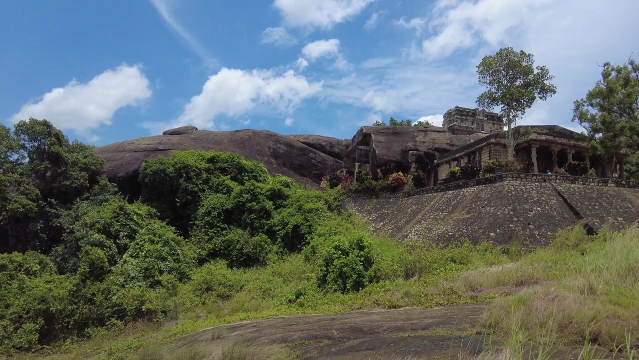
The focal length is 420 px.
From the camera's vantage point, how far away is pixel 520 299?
573 cm

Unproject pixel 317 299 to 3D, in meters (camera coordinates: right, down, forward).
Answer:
(-0.04, 3.06, 10.83)

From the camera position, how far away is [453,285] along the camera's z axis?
9.16 metres

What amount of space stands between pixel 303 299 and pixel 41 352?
6.71 metres

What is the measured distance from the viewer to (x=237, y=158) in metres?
22.9

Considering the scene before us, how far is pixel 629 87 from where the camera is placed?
64.7 ft

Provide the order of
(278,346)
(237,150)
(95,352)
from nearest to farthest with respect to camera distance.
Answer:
(278,346) → (95,352) → (237,150)

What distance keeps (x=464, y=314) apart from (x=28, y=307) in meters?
11.2

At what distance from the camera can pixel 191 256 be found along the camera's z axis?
1722 centimetres

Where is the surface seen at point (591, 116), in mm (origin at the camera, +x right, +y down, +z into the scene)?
(12932, -3005, 20062)

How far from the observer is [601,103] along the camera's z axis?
20.3 metres

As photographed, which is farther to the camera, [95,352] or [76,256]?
[76,256]

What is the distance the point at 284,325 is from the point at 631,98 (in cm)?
2012

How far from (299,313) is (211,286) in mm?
5334

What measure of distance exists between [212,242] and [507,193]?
12169 mm

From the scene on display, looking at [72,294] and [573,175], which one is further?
[573,175]

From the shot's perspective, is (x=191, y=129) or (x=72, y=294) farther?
(x=191, y=129)

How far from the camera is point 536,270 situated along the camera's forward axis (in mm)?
9305

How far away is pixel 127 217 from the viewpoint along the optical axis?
56.9 ft

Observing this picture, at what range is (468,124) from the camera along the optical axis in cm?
3619

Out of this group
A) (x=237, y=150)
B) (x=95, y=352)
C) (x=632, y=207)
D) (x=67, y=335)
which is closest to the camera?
(x=95, y=352)

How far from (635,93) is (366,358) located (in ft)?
68.4

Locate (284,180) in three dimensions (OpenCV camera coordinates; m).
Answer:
(-1.83, 0.01, 21.88)
